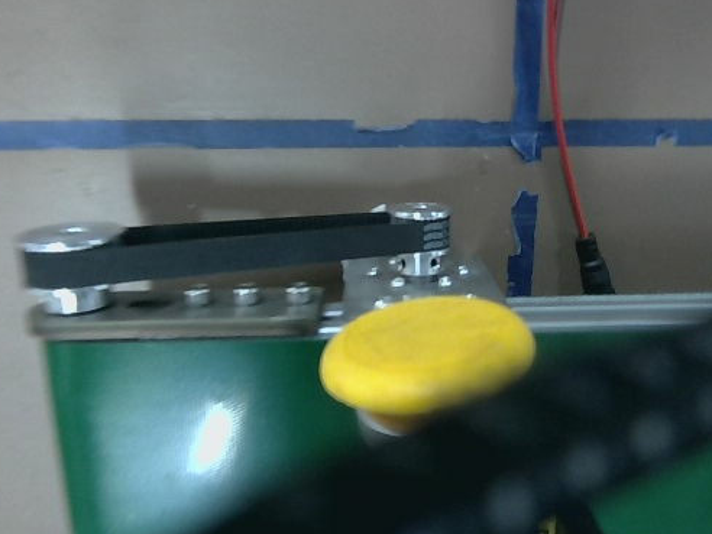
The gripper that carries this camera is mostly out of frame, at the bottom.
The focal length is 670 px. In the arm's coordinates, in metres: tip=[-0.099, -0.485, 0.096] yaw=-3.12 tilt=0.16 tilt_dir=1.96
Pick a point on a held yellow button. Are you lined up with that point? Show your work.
Held yellow button: at (427, 353)
Where the gripper would land: (415, 348)
Error right in the image ≈ -0.005 m
Error up in the image ≈ 0.038 m
Image right, in the arm's axes = (cos(yaw), sin(yaw)) = (cos(-3.12), sin(-3.12)) = (-1.000, -0.022)
Image up, in the arm's axes = (-sin(yaw), cos(yaw)) = (0.022, -1.000)
Move = error right × image right + error up × image up = -0.005 × (-1.000, -0.022) + 0.038 × (0.022, -1.000) = (0.006, -0.038) m
Target = tip + move = (-0.099, -0.485) + (0.006, -0.038) = (-0.093, -0.523) m
Distance to move = √(0.006² + (-0.038)²) = 0.038 m
Lined up (within 0.02 m)? 0.038 ≥ 0.02, so no
